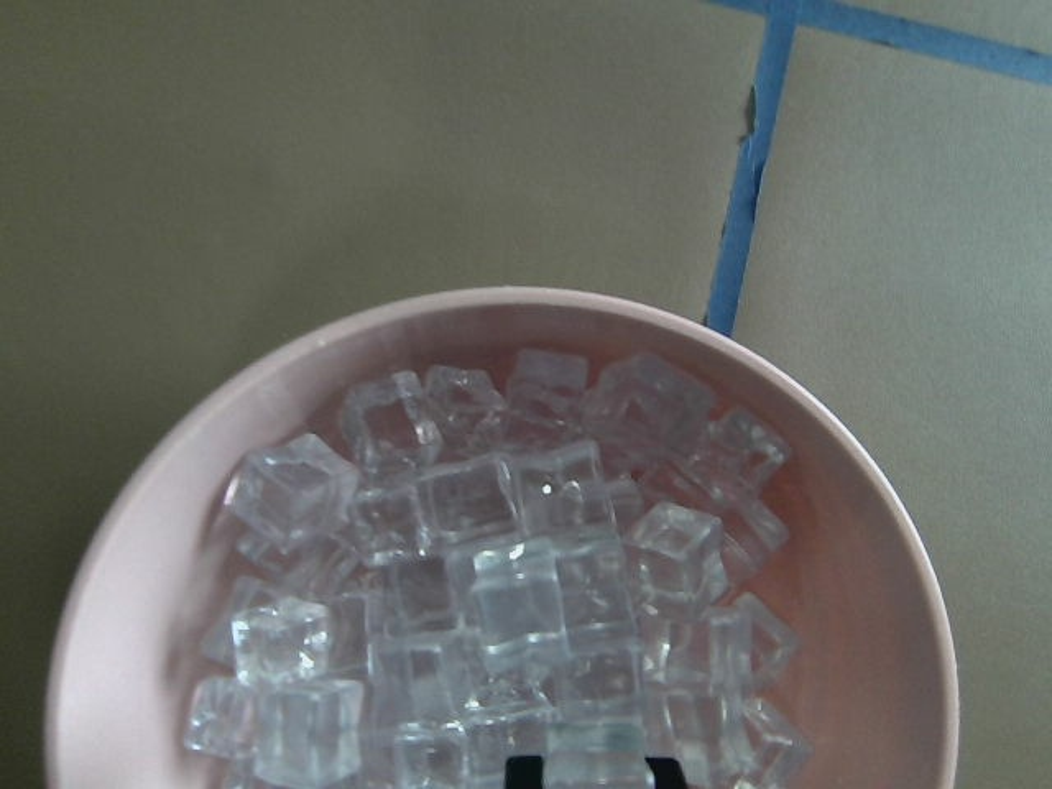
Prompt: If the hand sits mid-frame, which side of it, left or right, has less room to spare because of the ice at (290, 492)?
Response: left

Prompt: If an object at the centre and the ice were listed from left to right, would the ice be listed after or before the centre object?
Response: before

